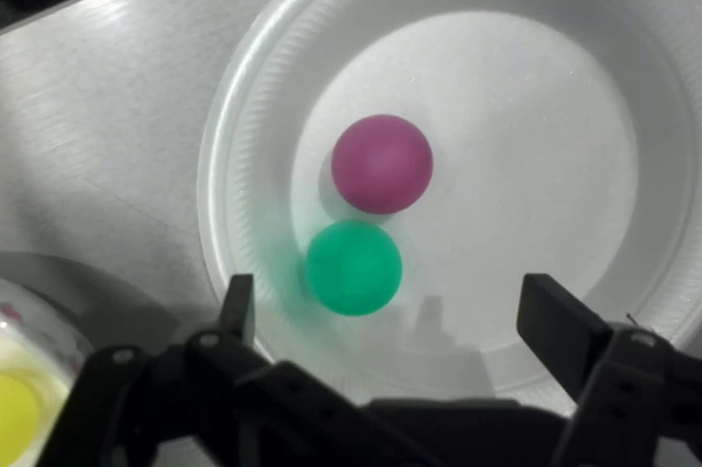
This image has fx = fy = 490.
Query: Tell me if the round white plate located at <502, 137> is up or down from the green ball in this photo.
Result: up
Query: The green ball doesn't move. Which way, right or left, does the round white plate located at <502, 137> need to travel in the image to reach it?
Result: left
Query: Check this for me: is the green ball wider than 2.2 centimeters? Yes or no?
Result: yes
